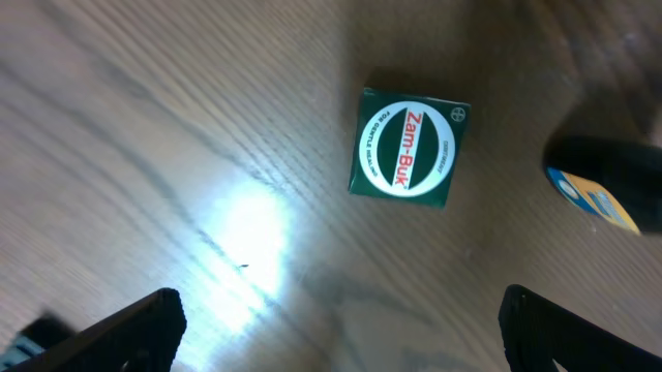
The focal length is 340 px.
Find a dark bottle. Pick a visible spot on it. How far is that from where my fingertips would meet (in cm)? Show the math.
Where the fingertips would meet: at (329, 305), depth ≈ 9.5 cm
Dark bottle: at (603, 171), depth ≈ 17.1 cm
Ahead = object depth - fingertip depth = 17.1 - 9.5 = 7.6 cm
Right of the fingertips ≈ 14.0 cm
Down from the fingertips ≈ -4.2 cm
Total distance = sqrt(ahead^2 + right^2 + down^2) = sqrt(7.6^2 + 14.0^2 + (-4.2)^2) = 16.5 cm
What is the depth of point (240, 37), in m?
0.210
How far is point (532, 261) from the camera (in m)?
0.241
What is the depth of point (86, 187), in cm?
23.6
